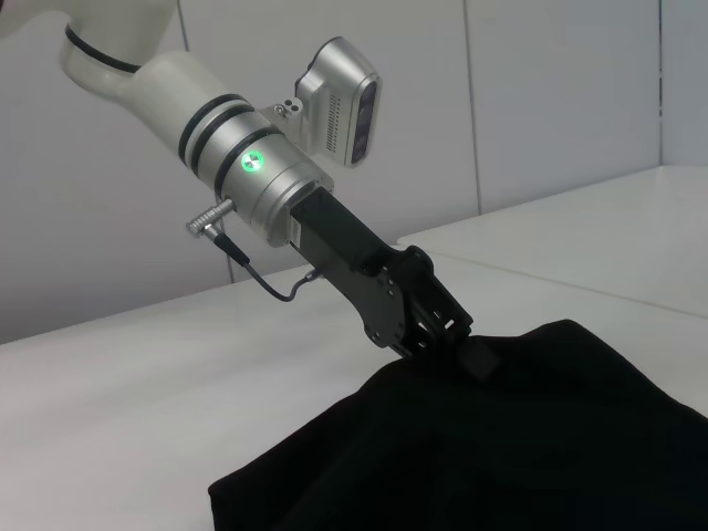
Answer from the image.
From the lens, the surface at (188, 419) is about 48.1 cm away.
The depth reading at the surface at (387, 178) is 95.8 cm.
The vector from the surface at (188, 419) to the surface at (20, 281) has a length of 40.7 cm.
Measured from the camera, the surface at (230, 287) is 82.5 cm away.
